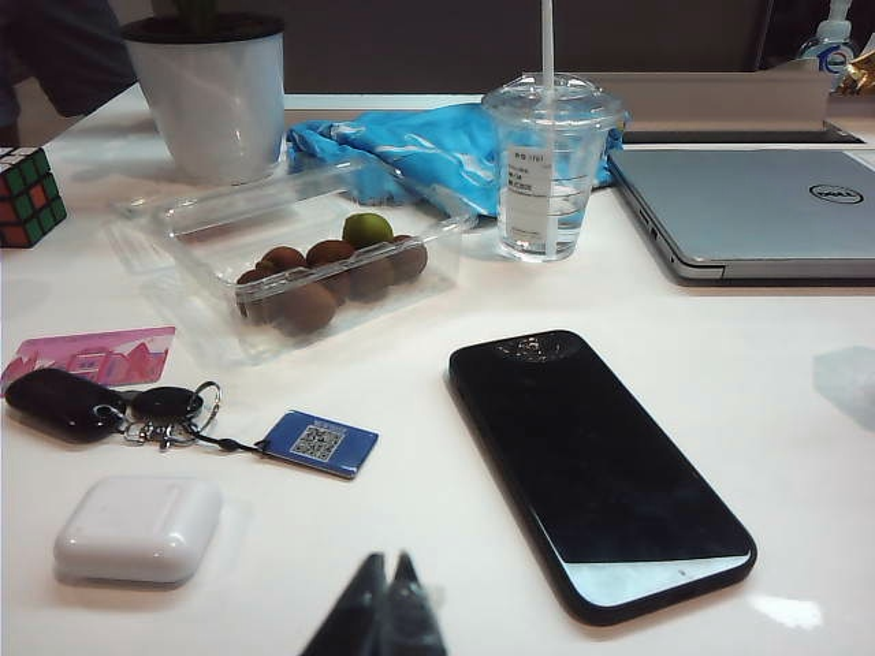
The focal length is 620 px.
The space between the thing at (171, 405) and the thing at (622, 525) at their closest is 5.0 in.
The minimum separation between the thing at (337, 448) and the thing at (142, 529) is 1.4 in.
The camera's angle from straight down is 56°.
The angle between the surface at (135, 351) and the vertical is 90°.
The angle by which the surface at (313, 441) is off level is 1°.
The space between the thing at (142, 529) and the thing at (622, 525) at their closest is 4.6 in.
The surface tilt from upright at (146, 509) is 89°.
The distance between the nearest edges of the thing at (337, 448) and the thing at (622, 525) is 1.8 in.
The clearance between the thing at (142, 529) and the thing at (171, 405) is 2.1 in.
